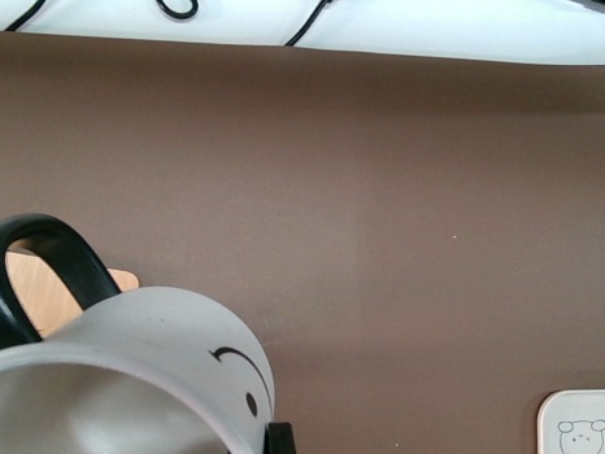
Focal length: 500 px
the surface at (203, 305) rearward offset from the surface at (98, 331): 4.3 centimeters.
